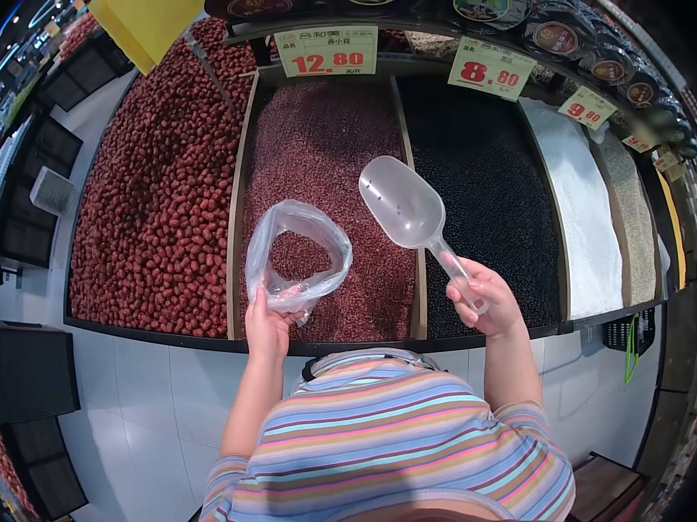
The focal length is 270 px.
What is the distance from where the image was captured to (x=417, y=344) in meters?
0.549

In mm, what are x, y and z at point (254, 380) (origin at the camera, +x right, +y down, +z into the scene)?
(-136, 174, 345)

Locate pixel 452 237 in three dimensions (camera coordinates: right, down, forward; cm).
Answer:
(22.8, -5.2, 55.9)

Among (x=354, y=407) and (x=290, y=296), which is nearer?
(x=354, y=407)

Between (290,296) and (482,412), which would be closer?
(482,412)

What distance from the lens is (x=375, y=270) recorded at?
55.6 centimetres

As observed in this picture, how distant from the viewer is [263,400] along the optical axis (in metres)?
0.342

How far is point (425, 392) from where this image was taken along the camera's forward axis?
263 millimetres

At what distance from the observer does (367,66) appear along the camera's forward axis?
0.496m

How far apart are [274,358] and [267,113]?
0.588 m

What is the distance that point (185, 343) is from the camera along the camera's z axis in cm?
52.6

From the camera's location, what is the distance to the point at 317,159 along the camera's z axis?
0.574m

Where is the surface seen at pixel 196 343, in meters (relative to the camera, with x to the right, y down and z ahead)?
(-0.350, 0.190, 0.527)

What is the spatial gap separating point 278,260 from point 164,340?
0.364 meters

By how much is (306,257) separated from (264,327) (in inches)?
7.48

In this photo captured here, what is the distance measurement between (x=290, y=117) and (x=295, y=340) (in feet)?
1.687

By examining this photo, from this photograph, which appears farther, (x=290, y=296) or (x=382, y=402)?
(x=290, y=296)

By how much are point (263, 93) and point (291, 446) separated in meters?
0.810

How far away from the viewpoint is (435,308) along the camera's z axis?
21.49 inches

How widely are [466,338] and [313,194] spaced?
468 millimetres

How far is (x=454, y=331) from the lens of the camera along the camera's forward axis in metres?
0.535
